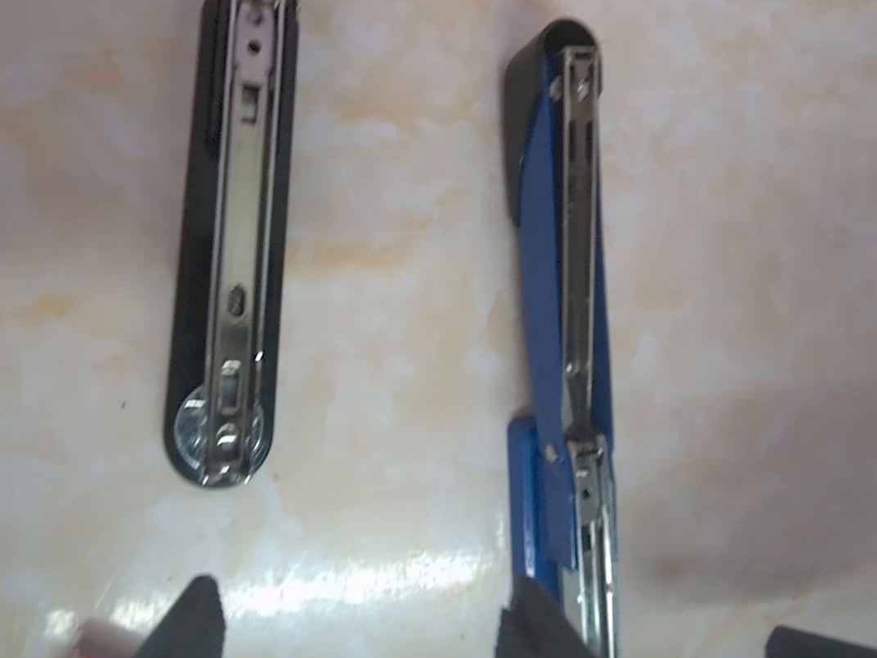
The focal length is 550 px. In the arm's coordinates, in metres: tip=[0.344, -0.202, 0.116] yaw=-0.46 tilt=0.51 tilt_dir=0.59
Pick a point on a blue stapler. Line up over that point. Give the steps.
Blue stapler: pixel (557, 443)
Going straight down, the gripper lands at: (275, 440)
Offset right in the picture ≈ 0.100 m
Offset up in the picture ≈ -0.004 m
Picture right, in the arm's axes = (cos(yaw), sin(yaw)) = (cos(-0.46), sin(-0.46)) = (0.896, -0.444)
Picture up, in the arm's axes = (-sin(yaw), cos(yaw)) = (0.444, 0.896)
Move = offset right × picture right + offset up × picture up = 0.100 × (0.896, -0.444) + (-0.004) × (0.444, 0.896) = (0.088, -0.048) m
Target = tip + move = (0.344, -0.202) + (0.088, -0.048) = (0.432, -0.250) m
Length of the move = √(0.088² + (-0.048)²) = 0.100 m
Lined up already (within 0.02 m)? 0.100 ≥ 0.02, so no
